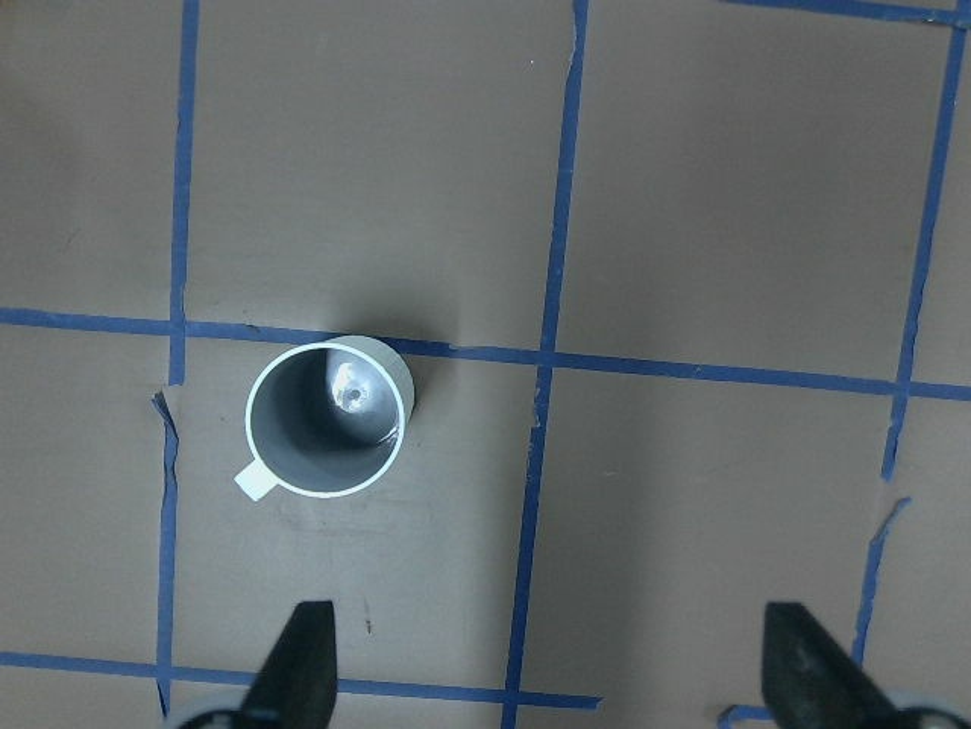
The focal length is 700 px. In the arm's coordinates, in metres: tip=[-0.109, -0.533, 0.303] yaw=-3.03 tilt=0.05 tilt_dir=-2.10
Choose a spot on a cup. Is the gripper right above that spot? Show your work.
Cup: pixel (328, 406)
Going straight down, the gripper lands at: (497, 421)
Offset right in the picture ~ -0.111 m
Offset up in the picture ~ 0.011 m
Picture right, in the arm's axes = (cos(yaw), sin(yaw)) = (cos(-3.03), sin(-3.03)) = (-0.994, -0.111)
Picture up, in the arm's axes = (-sin(yaw), cos(yaw)) = (0.111, -0.994)
Move = offset right * picture right + offset up * picture up = -0.111 * (-0.994, -0.111) + 0.011 * (0.111, -0.994) = (0.112, 0.001) m
Target = tip + move = (-0.109, -0.533) + (0.112, 0.001) = (0.003, -0.532) m
Distance to move = sqrt(0.112**2 + 0.001**2) = 0.112 m
Lined up (within 0.02 m)? 0.112 >= 0.02, so no
